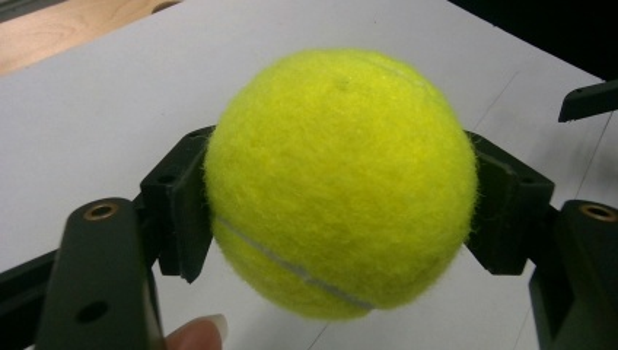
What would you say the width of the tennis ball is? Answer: 2.6in
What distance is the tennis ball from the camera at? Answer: 2.6in
